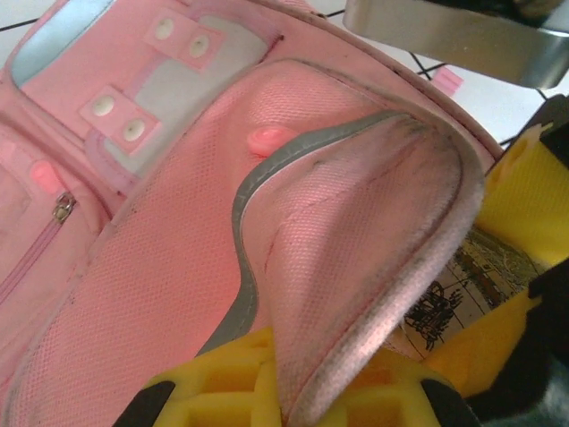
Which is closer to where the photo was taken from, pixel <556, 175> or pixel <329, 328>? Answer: pixel <329, 328>
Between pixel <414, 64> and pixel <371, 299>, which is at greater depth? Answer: pixel <414, 64>
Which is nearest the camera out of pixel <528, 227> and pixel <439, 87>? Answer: pixel <528, 227>
